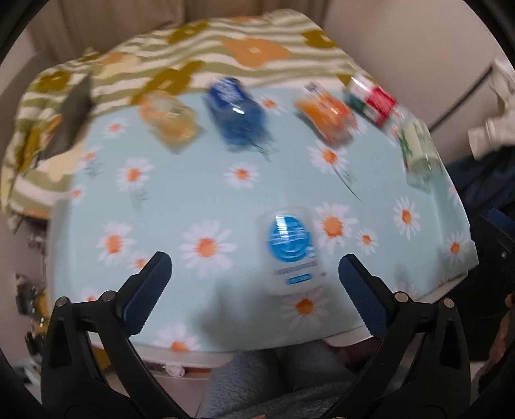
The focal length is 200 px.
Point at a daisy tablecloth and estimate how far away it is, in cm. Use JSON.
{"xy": [193, 193], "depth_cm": 24.4}
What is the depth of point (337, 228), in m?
0.23
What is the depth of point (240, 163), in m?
0.26
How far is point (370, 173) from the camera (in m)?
0.27
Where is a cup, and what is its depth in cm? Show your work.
Position in the image: (291, 250)
Edges: (262, 256), (314, 245)
Apparent size = √((314 − 262)² + (256 − 245)²) = 53 px
Actual size ≈ 4.7 cm
Distance from the camera = focal length × actual size ÷ apparent size = 200 × 4.7 ÷ 53 = 17.7 cm
